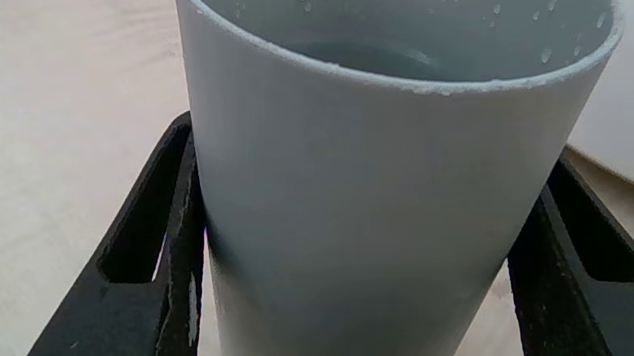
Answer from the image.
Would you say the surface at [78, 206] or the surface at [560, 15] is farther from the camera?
surface at [78, 206]
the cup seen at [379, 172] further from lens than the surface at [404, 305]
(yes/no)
no
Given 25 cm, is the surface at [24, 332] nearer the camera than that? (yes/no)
yes
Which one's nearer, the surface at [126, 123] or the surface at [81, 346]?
surface at [81, 346]
